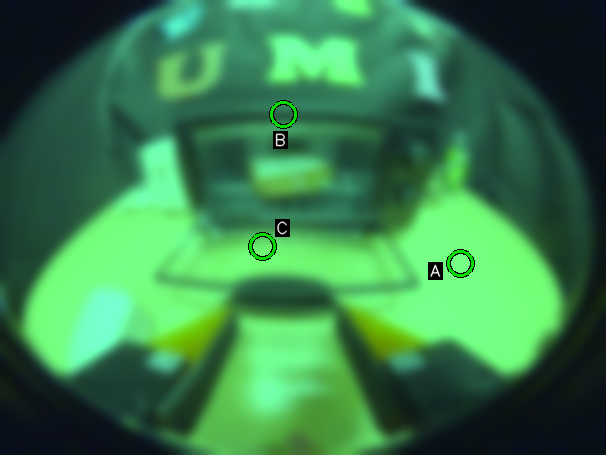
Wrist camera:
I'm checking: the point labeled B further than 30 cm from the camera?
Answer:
no
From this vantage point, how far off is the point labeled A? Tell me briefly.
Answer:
The camera sees the point labeled A at a depth of 23.0 cm.
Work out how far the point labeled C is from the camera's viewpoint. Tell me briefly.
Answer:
The distance between the lens and the point labeled C is 26.5 cm.
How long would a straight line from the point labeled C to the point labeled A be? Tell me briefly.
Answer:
The point labeled C and the point labeled A are 29.6 cm apart.
